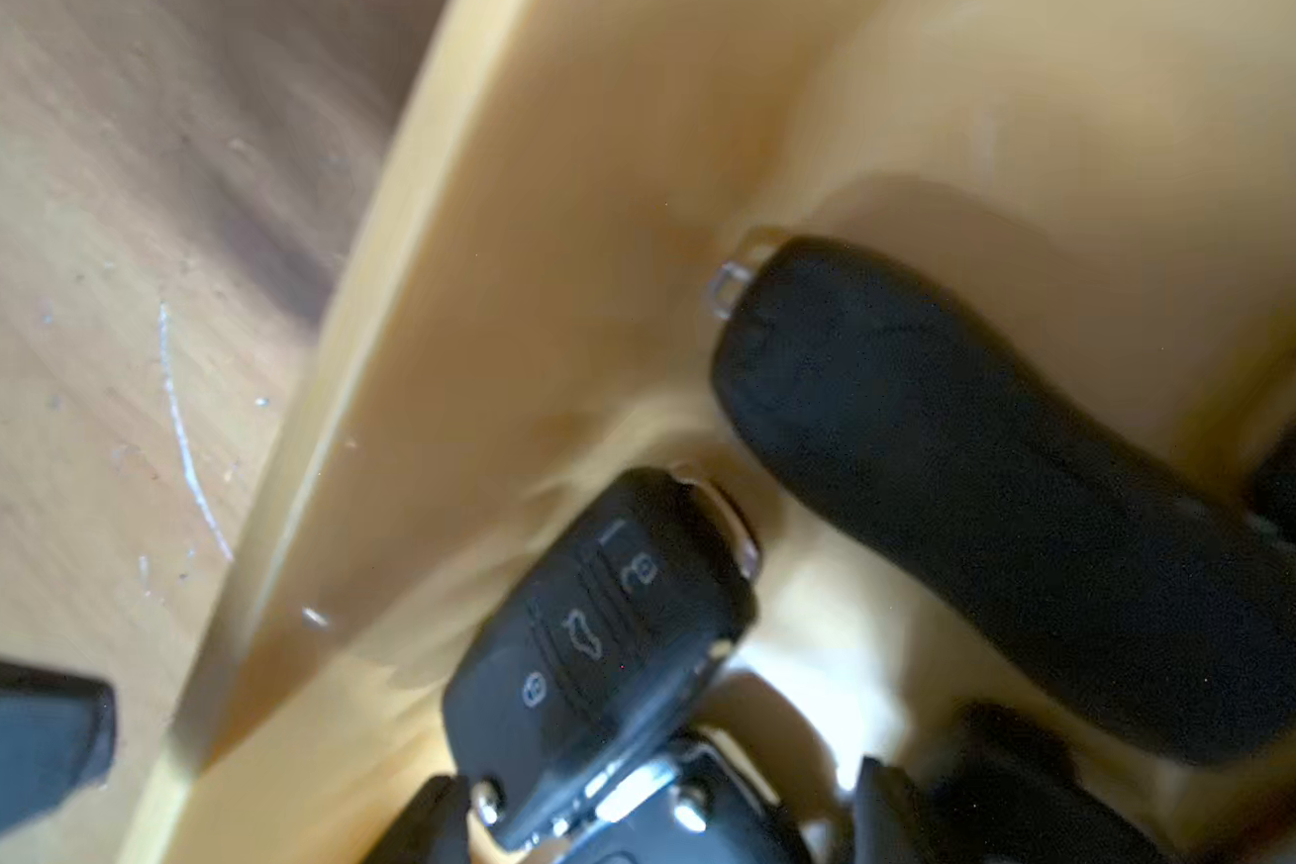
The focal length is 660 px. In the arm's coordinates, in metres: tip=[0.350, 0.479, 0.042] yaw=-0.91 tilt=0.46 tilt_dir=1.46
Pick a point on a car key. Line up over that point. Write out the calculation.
Car key: pixel (597, 644)
Where the gripper would land: (674, 757)
Gap right in the image ≈ -0.011 m
Gap up in the image ≈ 0.019 m
Image right, in the arm's axes = (cos(yaw), sin(yaw)) = (cos(-0.91), sin(-0.91)) = (0.614, -0.790)
Image up, in the arm's axes = (-sin(yaw), cos(yaw)) = (0.790, 0.614)
Move = gap right × image right + gap up × image up = -0.011 × (0.614, -0.790) + 0.019 × (0.790, 0.614) = (0.008, 0.020) m
Target = tip + move = (0.350, 0.479) + (0.008, 0.020) = (0.358, 0.499) m
Length of the move = √(0.008² + 0.020²) = 0.022 m
Lined up already (within 0.02 m)? 0.022 ≥ 0.02, so no
